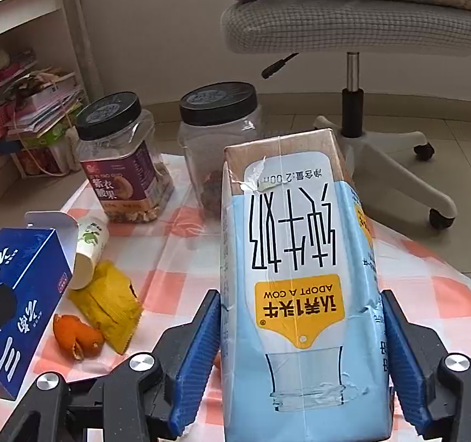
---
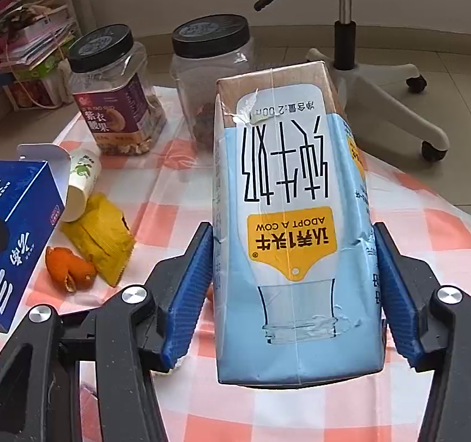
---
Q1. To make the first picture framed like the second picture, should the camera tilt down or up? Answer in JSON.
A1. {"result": "down"}

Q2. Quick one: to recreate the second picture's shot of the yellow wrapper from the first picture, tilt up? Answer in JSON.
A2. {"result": "no"}

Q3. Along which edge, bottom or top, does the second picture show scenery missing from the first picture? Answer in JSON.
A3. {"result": "bottom"}

